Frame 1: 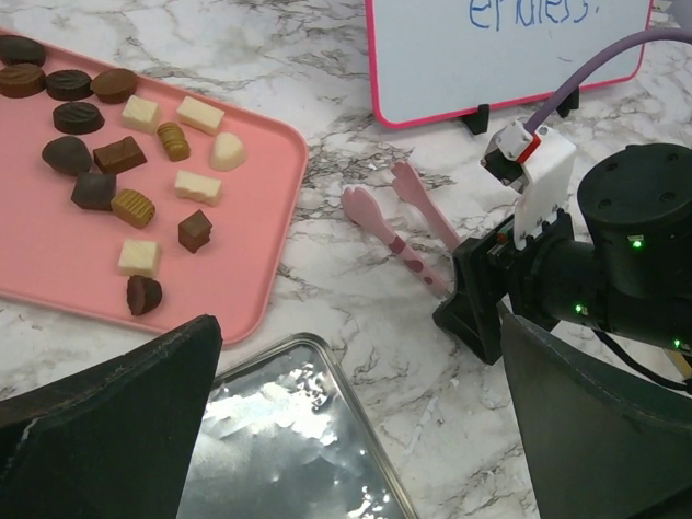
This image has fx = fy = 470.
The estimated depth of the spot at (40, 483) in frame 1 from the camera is 7.3 centimeters.
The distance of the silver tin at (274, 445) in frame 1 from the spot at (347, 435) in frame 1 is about 5.4 centimeters.
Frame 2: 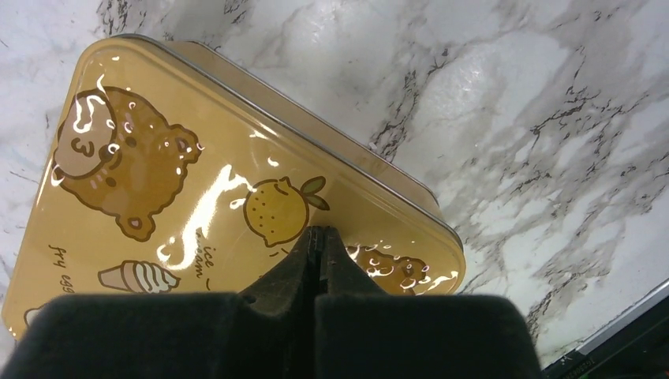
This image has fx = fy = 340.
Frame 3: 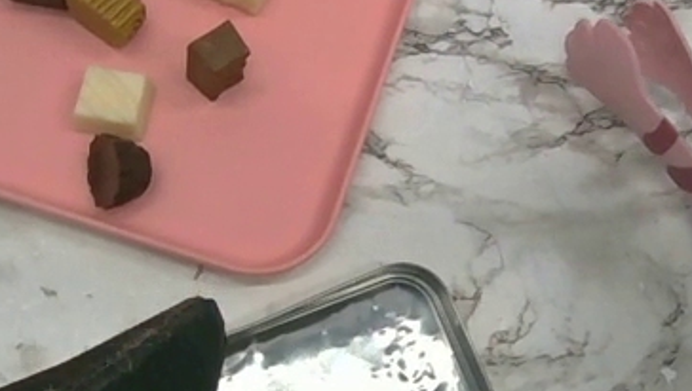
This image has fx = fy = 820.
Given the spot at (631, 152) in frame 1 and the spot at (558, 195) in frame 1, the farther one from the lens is the spot at (558, 195) in frame 1.
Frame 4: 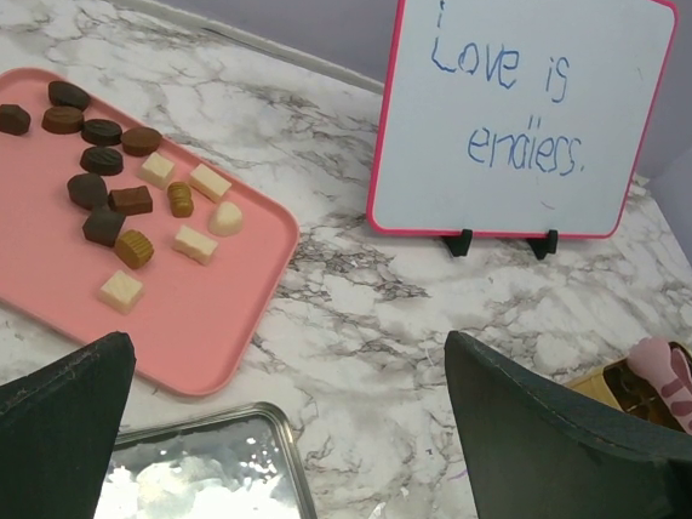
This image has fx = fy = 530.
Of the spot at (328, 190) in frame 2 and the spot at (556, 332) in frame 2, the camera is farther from the spot at (556, 332) in frame 2.
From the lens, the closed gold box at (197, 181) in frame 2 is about 14.4 centimeters away.
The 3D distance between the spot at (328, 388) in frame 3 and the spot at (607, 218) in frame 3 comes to 15.6 centimeters.
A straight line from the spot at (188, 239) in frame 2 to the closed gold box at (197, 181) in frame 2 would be 2.9 centimeters long.
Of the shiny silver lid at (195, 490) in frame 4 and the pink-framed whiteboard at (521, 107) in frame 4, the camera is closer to the shiny silver lid.
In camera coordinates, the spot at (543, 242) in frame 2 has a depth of 21.1 centimeters.
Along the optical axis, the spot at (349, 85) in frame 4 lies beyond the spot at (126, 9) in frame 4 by 12.4 centimeters.
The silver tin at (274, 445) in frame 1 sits 34.4 centimeters from the camera.
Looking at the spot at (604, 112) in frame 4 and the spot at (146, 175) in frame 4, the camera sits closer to the spot at (146, 175) in frame 4.
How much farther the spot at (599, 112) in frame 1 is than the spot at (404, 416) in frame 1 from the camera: 23.4 centimeters.
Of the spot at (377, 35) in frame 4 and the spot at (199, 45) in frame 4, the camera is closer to the spot at (199, 45) in frame 4.
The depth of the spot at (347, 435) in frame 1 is 35.9 centimeters.
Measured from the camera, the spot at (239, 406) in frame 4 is 39.6 centimeters away.
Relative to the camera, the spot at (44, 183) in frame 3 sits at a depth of 35.5 centimeters.
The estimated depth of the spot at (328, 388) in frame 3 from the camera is 34.3 centimeters.
